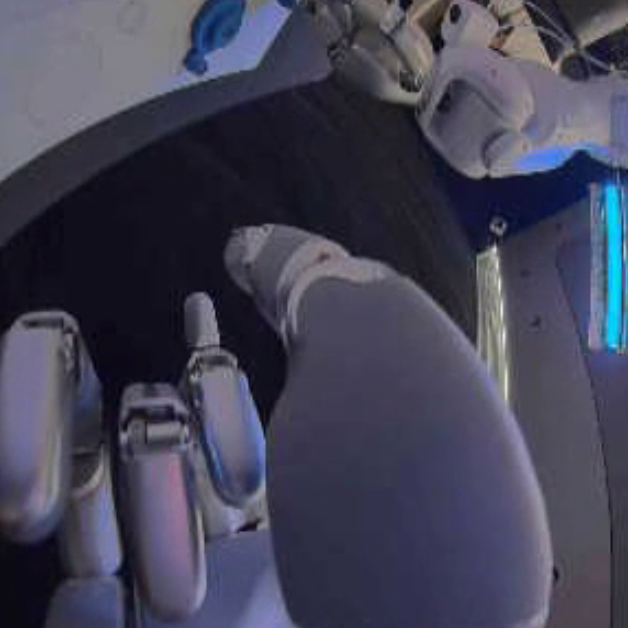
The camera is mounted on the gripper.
Between point (91, 66) and point (205, 45), the lens is nearest to point (91, 66).
The scene depth at point (60, 86) is 13.8cm.
From where the picture was taken, point (130, 77) is about 20.0cm away.
The vector from point (108, 124) to point (130, 77) has a length of 5.8cm.
The distance between the lens and point (108, 124) is 23.2cm.
